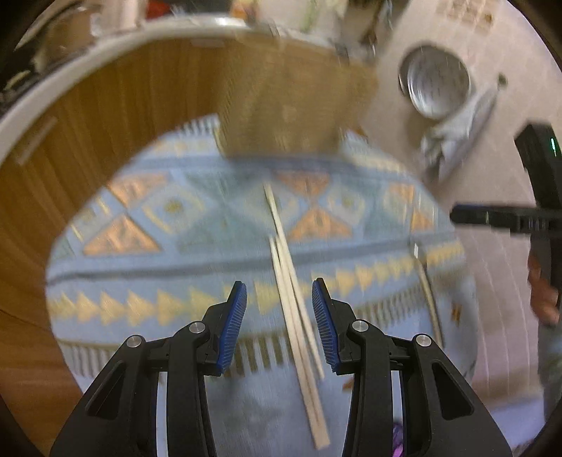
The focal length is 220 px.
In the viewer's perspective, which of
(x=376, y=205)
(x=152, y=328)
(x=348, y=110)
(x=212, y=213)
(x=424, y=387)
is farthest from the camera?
(x=376, y=205)

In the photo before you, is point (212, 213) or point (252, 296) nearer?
point (252, 296)

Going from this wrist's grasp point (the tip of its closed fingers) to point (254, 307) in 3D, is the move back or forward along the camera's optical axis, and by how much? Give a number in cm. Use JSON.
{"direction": "forward", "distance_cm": 3.8}

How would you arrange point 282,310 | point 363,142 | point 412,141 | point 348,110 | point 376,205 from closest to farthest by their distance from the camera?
point 282,310 < point 348,110 < point 376,205 < point 363,142 < point 412,141

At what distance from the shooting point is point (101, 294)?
130 mm

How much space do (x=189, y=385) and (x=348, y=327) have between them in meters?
0.061

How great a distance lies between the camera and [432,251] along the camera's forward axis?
0.281 metres

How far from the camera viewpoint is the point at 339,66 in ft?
0.567

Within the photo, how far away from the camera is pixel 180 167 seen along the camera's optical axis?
21.9 cm

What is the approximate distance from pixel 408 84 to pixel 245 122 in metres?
0.696

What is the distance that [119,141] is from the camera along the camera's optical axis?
57.0cm

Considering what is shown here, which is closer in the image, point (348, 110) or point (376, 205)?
point (348, 110)

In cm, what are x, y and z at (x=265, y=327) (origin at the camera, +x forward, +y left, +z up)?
(16.2, 1.3, -7.5)

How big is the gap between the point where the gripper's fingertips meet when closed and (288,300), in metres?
0.054

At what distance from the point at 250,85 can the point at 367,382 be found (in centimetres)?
23.1

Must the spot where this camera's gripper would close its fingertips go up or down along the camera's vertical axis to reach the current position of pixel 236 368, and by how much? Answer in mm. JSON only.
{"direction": "down", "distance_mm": 68}

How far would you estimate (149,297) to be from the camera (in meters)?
0.145

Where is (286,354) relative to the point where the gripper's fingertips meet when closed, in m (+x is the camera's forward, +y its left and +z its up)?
(0.024, -0.005, -0.063)

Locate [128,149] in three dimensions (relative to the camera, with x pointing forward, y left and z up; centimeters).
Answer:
(66.8, 61.8, 33.9)

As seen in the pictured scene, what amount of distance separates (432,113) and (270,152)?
2.086 feet

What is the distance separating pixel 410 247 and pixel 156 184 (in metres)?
0.328

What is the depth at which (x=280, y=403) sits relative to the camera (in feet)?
0.429

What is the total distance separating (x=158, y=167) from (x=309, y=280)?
8.02 inches

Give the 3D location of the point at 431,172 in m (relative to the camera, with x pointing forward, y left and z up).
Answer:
(0.539, -0.475, 0.192)

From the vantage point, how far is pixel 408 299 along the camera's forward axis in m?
0.217

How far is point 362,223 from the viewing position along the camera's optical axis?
25.7 cm
